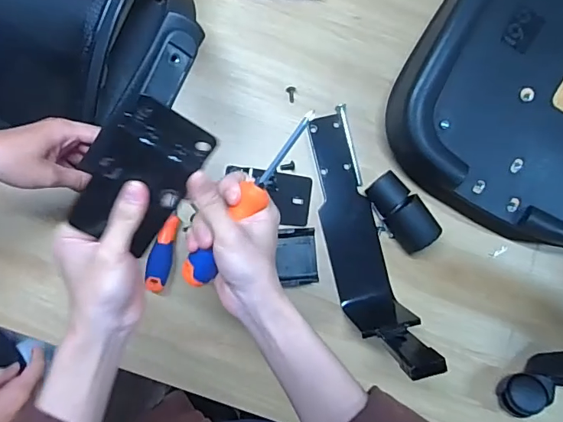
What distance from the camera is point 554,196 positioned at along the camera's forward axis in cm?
62.8

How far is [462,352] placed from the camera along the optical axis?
0.671 m

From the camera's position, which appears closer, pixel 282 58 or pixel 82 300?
pixel 82 300

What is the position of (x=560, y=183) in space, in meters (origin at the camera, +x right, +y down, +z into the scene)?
(0.377, -0.037, 0.630)

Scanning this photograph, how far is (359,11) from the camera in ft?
2.269

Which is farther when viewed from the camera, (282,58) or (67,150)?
(282,58)

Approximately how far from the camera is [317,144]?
0.667m

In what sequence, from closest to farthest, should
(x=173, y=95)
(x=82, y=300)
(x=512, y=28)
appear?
(x=82, y=300), (x=173, y=95), (x=512, y=28)

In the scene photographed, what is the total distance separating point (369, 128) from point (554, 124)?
243mm

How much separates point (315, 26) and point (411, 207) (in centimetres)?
30.8

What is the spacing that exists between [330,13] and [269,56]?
0.115m

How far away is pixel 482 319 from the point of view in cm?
67.9

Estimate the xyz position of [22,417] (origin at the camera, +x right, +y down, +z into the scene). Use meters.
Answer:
(-0.206, 0.165, 0.354)

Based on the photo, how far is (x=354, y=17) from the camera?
2.267 ft

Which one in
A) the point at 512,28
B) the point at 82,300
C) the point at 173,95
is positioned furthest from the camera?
the point at 512,28

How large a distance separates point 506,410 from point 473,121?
41.0 centimetres

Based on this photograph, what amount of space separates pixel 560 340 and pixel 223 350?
476 millimetres

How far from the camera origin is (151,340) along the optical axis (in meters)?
0.624

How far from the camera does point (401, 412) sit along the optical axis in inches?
15.06

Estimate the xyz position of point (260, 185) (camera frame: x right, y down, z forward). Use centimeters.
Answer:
(-1.8, -2.2, 38.7)

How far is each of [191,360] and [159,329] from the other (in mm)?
62

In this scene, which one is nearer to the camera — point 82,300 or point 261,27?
point 82,300

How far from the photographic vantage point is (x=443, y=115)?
61.2cm
